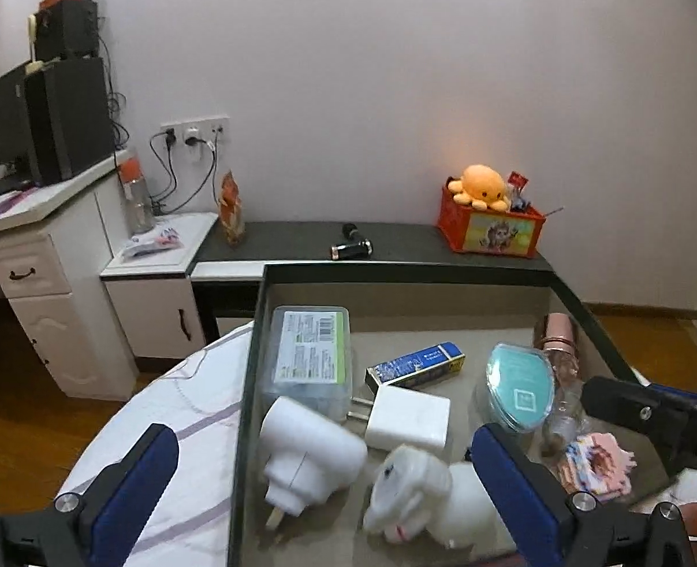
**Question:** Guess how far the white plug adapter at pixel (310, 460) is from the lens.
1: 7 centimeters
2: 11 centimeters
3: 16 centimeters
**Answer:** 3

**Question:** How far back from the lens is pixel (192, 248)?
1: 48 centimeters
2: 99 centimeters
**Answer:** 2

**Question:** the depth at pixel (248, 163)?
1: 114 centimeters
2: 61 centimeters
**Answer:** 1

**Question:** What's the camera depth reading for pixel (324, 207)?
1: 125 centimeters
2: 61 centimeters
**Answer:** 1

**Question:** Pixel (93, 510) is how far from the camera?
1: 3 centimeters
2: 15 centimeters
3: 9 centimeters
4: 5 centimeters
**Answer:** 4

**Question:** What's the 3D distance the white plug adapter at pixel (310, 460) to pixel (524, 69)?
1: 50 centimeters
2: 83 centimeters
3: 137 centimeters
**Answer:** 3

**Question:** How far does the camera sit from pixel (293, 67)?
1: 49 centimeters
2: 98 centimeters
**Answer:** 2

